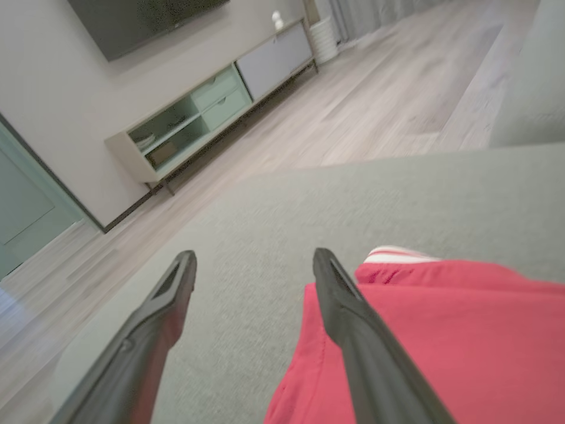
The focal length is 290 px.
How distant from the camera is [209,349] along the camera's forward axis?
0.795ft

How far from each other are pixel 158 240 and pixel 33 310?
0.884 m

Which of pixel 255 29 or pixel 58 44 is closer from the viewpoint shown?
pixel 58 44

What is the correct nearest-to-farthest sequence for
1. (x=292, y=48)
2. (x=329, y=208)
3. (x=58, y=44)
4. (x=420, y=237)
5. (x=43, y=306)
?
(x=420, y=237)
(x=329, y=208)
(x=43, y=306)
(x=58, y=44)
(x=292, y=48)

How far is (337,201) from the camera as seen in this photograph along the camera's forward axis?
13.51 inches

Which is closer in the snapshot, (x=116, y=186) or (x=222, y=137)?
(x=116, y=186)

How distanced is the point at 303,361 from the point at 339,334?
4.19 inches

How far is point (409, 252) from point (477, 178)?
132 millimetres

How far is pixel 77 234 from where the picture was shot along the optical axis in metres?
2.191

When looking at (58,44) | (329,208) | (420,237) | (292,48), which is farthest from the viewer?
(292,48)

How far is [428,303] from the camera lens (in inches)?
6.26

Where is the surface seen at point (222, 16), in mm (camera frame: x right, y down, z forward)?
(-506, -1646, 2494)

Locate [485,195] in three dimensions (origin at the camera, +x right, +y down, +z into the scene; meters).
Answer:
(0.166, -0.013, 0.255)

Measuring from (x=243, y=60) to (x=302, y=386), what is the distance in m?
2.430

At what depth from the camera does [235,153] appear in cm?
203.3

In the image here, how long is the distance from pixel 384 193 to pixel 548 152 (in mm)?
140

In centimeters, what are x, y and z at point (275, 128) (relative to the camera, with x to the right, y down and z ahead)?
(-5.8, -59.3, 211.4)

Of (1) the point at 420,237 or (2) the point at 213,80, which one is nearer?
(1) the point at 420,237

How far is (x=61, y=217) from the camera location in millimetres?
2242

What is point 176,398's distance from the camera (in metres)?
0.220

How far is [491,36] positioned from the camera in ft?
5.496

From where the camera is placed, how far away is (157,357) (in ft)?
0.215

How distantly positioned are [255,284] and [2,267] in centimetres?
278.8
